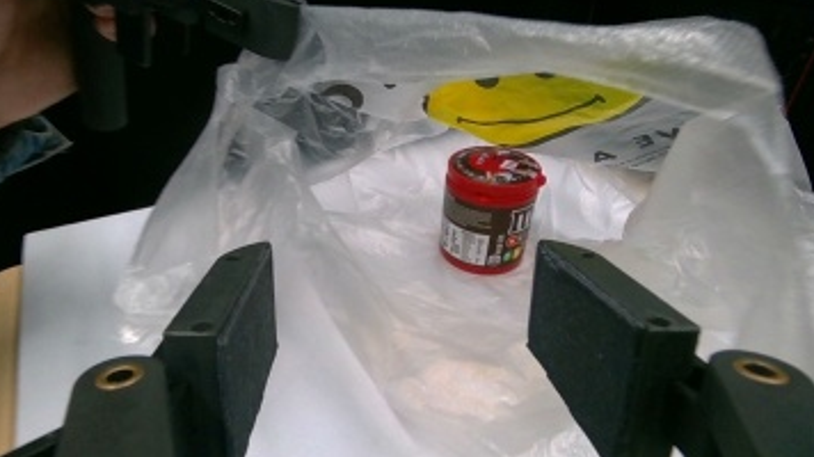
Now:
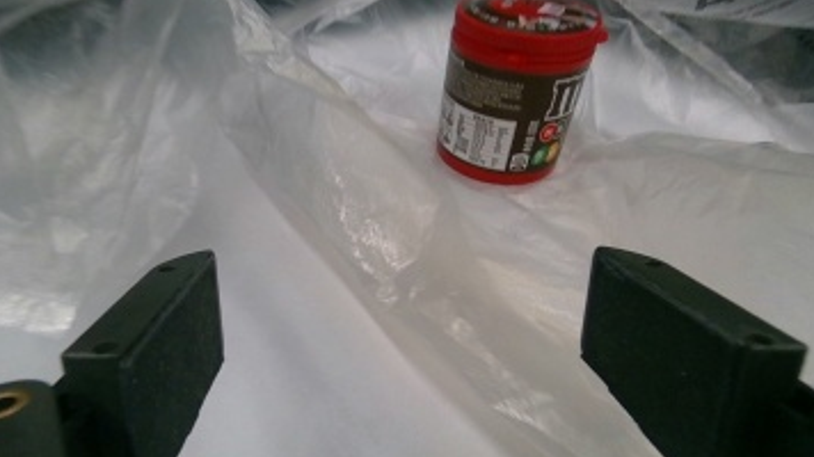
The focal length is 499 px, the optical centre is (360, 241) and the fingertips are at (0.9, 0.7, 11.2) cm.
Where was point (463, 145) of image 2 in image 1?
[456, 248]
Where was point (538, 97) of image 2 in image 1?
[502, 220]
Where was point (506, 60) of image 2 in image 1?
[479, 200]
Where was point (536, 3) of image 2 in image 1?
[499, 159]
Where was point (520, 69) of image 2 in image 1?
[488, 205]
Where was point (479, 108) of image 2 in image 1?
[464, 226]
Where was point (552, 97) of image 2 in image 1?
[511, 220]
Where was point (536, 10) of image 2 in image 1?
[498, 165]
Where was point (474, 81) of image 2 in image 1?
[461, 210]
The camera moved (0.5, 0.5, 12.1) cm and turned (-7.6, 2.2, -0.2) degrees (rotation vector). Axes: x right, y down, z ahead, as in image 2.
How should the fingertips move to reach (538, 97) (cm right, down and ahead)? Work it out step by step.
In image 1: (502, 220)
Lens distortion: small
Without the rotation = (502, 220) rotated by (7.6, -2.2, 0.2) degrees = (484, 154)
Disparity in y = 154 − 97 = 57 px
Pixels from centre = 154 − 241 = -87 px
Depth = (focal length × move down − pixels from centre × move ahead) / disparity = (499 × 0.5 − (-87) × 12.1) / 57 = (249.5 − (-1052.7)) / 57 = 1302.2 / 57 = 22.8 cm
Right of the camera = (x − centre x) × depth / focal length = (538 − 360) × 22.8 / 499 = 8.1 cm
Down from the camera = (y − centre y) × depth / focal length = (97 − 241) × 22.8 / 499 = -6.6 cm
From the fingertips = (right, down, depth) − fingertips = (8.1, -6.6, 22.8) − (0.9, 0.7, 11.2) = (7.2, -7.3, 11.6) cm
If I closed now, would that point be between the fingertips? no
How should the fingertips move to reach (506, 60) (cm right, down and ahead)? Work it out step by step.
In image 1: (479, 200)
Lens distortion: small
Without the rotation = (479, 200) rotated by (7.6, -2.2, 0.2) degrees = (461, 133)
Disparity in y = 133 − 60 = 73 px
Pixels from centre = 133 − 241 = -108 px
Depth = (focal length × move down − pixels from centre × move ahead) / disparity = (499 × 0.5 − (-108) × 12.1) / 73 = (249.5 − (-1306.8)) / 73 = 1556.3 / 73 = 21.3 cm
Right of the camera = (x − centre x) × depth / focal length = (506 − 360) × 21.3 / 499 = 6.2 cm
Down from the camera = (y − centre y) × depth / focal length = (60 − 241) × 21.3 / 499 = -7.7 cm
From the fingertips = (right, down, depth) − fingertips = (6.2, -7.7, 21.3) − (0.9, 0.7, 11.2) = (5.3, -8.4, 10.1) cm
If I closed now, would that point be between the fingertips? no
